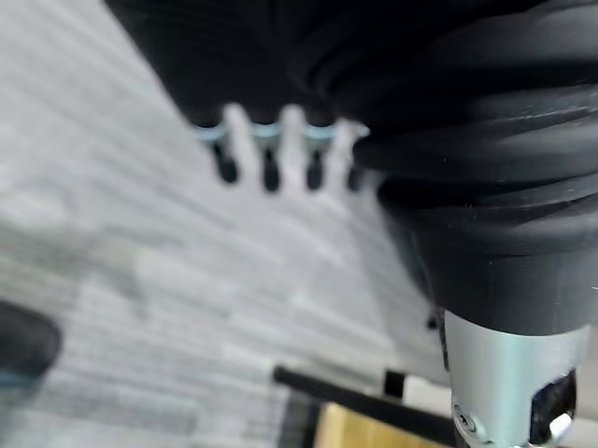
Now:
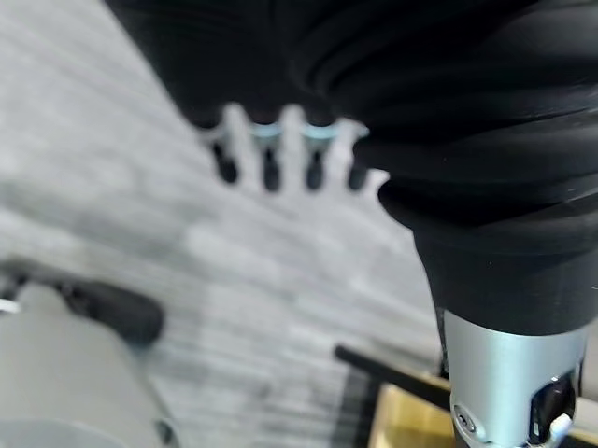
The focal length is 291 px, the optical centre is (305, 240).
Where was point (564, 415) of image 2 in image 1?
on the gripper
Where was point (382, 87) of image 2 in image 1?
on the gripper
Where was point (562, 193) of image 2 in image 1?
on the gripper
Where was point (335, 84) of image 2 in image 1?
on the gripper
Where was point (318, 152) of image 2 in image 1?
on the gripper
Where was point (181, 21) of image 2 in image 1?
on the gripper
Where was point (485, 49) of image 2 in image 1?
on the gripper
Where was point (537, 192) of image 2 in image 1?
on the gripper
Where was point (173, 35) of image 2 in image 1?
on the gripper
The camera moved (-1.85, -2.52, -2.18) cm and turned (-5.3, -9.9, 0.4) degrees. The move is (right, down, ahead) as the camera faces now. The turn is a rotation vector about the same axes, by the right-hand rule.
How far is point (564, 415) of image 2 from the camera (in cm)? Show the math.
Same point in image 1: it moves with the camera, so can't triangulate
Depth by eye ≈ 10.1 cm
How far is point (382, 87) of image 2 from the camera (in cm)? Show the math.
Same point in image 1: it moves with the camera, so can't triangulate
Depth by eye ≈ 6.4 cm
